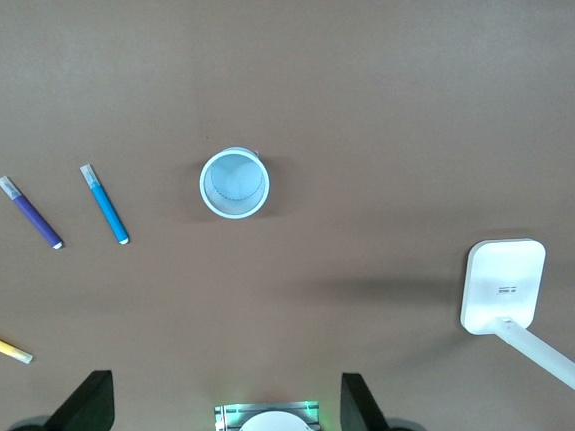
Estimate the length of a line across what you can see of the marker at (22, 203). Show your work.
Real span ≈ 13.5 cm
Edge pixels: (1, 178), (60, 247)
Span in pixels = √((60 - 1)² + (247 - 178)²) = 91 px
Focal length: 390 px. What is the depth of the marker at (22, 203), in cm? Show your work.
Distance from the camera = focal length × real span / span in pixels = 390 × 13.5 / 91 = 57.9 cm
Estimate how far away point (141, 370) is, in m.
0.70
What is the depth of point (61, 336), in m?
0.68
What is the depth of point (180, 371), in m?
0.70
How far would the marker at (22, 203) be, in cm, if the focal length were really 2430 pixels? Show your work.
Distance from the camera = focal length × real span / span in pixels = 2430 × 13.5 / 91 = 360.5 cm
